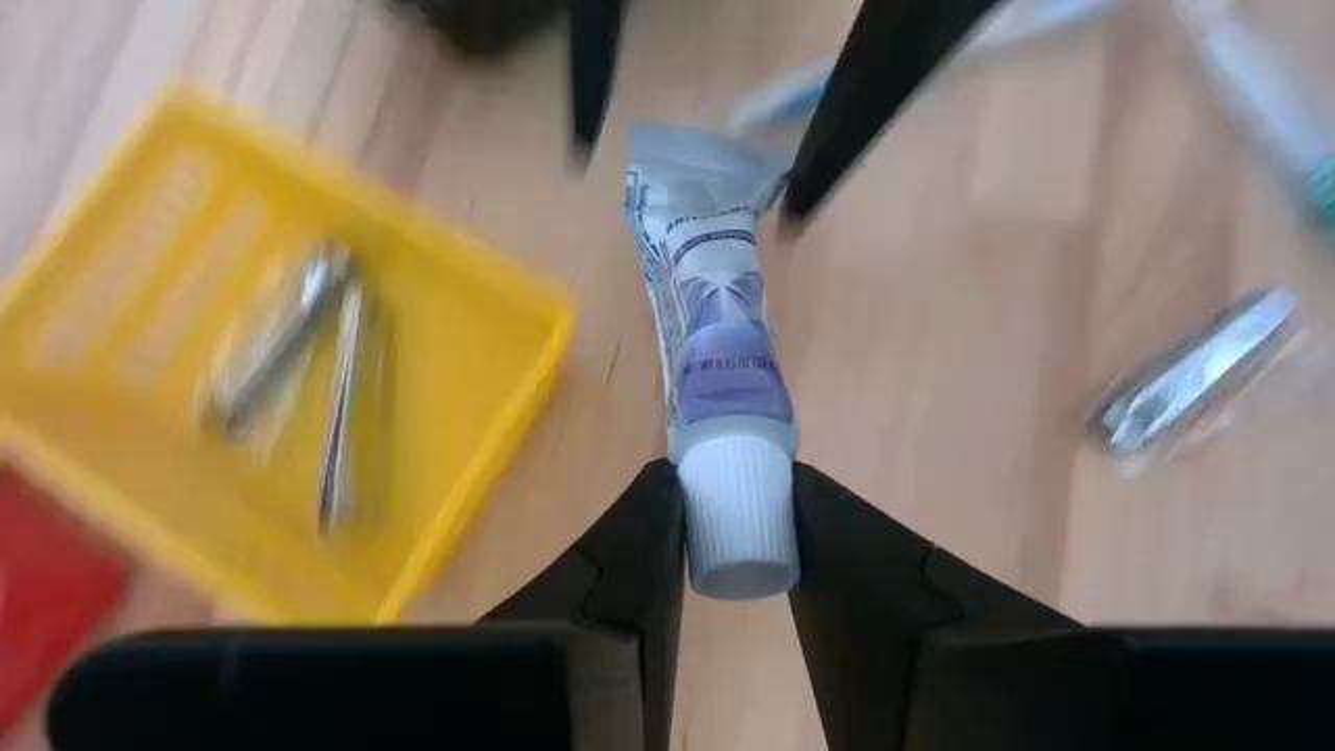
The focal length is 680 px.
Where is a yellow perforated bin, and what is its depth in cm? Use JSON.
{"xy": [215, 199], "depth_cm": 22.8}
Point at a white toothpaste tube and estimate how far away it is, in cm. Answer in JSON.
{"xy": [701, 180], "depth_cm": 13.0}
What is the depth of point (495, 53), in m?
0.26
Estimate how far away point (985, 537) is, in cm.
22.0
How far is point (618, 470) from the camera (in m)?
0.23
